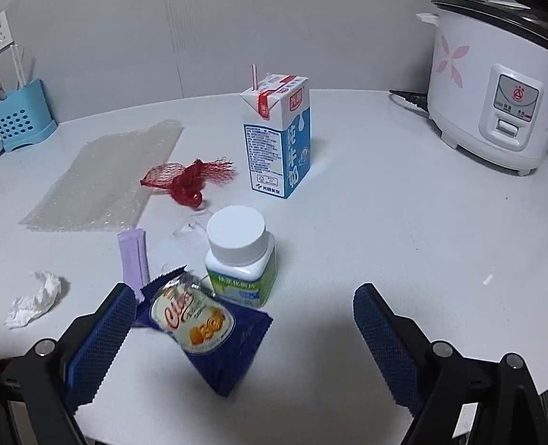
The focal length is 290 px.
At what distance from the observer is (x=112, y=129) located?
1.463 feet

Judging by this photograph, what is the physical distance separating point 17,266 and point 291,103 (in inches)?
13.49

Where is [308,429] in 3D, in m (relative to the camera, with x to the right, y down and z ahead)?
(0.024, 0.127, 0.146)

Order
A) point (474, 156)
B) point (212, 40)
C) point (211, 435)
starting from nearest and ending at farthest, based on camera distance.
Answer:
1. point (211, 435)
2. point (474, 156)
3. point (212, 40)

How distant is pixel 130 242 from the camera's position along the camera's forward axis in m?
0.255

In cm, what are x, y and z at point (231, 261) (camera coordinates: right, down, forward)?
(-2.5, 2.4, 17.5)

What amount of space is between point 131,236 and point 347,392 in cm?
23.2

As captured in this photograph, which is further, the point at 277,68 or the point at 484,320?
the point at 277,68

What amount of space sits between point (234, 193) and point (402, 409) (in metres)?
0.251

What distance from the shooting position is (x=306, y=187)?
30.4cm

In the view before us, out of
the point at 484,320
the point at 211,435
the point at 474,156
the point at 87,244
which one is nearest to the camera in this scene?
the point at 211,435

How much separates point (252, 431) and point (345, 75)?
54.3 cm

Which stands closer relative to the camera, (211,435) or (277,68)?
(211,435)

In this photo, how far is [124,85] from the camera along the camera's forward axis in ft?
1.557

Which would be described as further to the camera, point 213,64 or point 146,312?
point 213,64

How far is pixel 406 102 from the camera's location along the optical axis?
467 mm

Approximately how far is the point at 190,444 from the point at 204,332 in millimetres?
78

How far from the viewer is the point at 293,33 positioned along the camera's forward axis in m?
0.428

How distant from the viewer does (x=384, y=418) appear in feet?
0.479

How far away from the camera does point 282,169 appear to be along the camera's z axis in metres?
0.269

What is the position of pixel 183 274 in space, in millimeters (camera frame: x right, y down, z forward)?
(-67, 39, 207)

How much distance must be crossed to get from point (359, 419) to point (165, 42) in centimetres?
58.0

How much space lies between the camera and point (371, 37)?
0.427m
